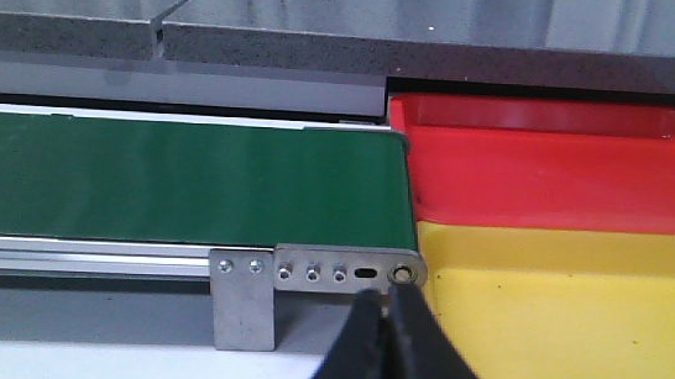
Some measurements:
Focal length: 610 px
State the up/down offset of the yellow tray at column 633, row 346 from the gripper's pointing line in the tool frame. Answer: Moving 15.6 centimeters down aligns it.
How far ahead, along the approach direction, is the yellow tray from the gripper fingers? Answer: It's 20.8 centimeters.
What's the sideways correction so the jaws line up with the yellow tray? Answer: My estimate is 14.4 centimeters right.
